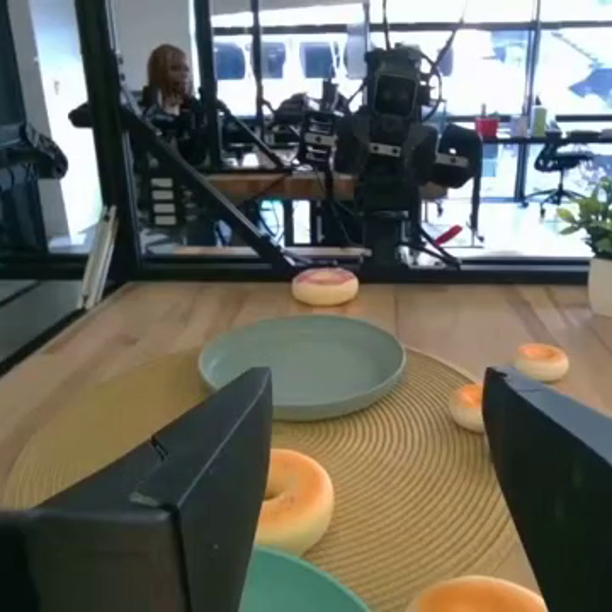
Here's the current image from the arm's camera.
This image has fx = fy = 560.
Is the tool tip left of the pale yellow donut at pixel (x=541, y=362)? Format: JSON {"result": true}
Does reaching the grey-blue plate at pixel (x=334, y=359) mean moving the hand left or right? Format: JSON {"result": "left"}
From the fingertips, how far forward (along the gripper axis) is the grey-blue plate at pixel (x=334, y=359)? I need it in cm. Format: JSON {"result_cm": 37.7}
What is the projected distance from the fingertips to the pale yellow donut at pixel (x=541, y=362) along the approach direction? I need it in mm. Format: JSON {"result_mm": 343}
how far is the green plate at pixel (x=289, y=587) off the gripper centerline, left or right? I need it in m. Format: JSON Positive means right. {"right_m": -0.034}
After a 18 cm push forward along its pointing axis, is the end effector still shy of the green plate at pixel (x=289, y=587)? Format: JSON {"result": false}
